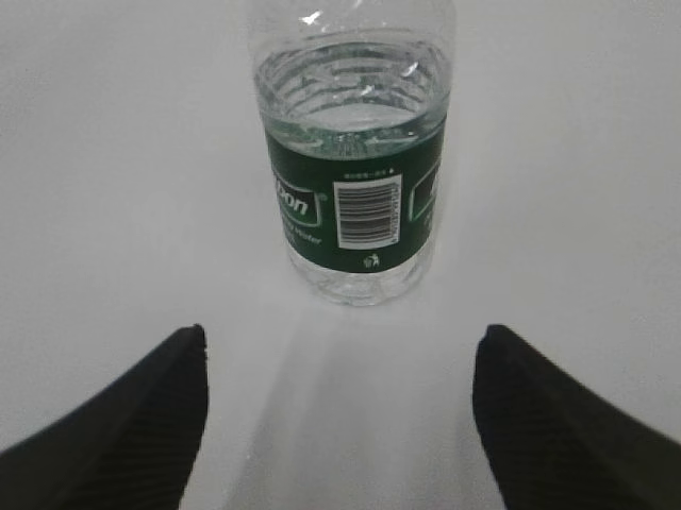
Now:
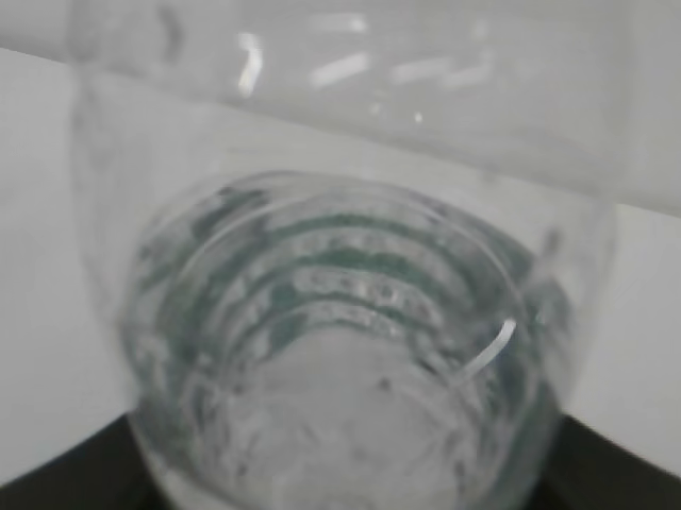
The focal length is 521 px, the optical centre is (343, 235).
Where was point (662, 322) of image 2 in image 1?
[607, 46]
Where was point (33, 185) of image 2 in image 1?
[29, 37]
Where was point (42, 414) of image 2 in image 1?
[102, 179]
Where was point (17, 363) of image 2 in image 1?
[68, 154]
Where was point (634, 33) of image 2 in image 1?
out of view
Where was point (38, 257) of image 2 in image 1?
[56, 85]
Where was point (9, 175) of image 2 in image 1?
[4, 34]
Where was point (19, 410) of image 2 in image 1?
[82, 180]
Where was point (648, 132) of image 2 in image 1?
out of view
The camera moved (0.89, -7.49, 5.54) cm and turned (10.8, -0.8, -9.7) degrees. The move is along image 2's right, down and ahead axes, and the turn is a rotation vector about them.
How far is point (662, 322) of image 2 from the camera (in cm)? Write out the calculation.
Same point in image 1: (607, 46)
Lens distortion: small
Without the rotation = (607, 46) rotated by (-10.8, 0.8, 9.7) degrees = (624, 195)
Shift in y = 195 - 322 = -127 px
Pixels from centre = 195 - 235 = -40 px
Depth = (focal length · move down - pixels from centre · move ahead) / shift = (521 · (-7.49) - (-40) · 5.54) / (-127) = (-3902.29 - (-221.6)) / (-127) = -3680.69 / (-127) = 29.0 cm
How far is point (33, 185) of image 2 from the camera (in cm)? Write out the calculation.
Same point in image 1: (29, 37)
Lens distortion: small
Without the rotation = (29, 37) rotated by (-10.8, 0.8, 9.7) degrees = (84, 99)
Shift in y = 99 - 185 = -86 px
Pixels from centre = 99 - 235 = -136 px
Depth = (focal length · move down - pixels from centre · move ahead) / shift = (521 · (-7.49) - (-136) · 5.54) / (-86) = (-3902.29 - (-753.44)) / (-86) = -3148.85 / (-86) = 36.6 cm
